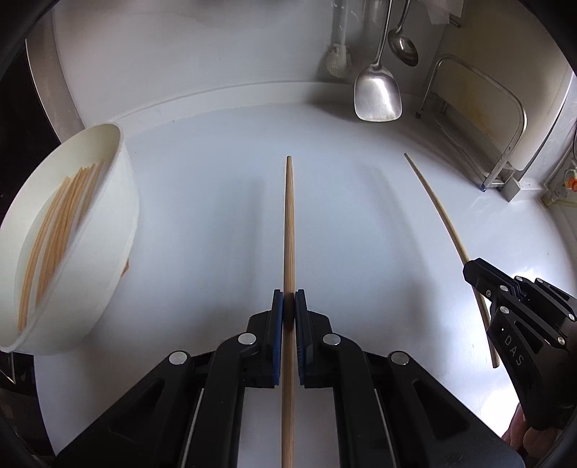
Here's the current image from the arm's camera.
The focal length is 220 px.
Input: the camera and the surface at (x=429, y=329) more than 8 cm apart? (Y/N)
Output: Y.
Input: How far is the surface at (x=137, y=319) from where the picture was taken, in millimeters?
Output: 141 mm.
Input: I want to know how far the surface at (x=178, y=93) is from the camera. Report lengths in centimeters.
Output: Approximately 27.1 cm.
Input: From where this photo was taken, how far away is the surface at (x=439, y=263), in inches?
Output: About 7.0 in from the camera.
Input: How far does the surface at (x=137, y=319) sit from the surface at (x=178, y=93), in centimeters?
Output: Around 33.8 cm, point to point.
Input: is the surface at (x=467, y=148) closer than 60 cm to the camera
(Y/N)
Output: Y.
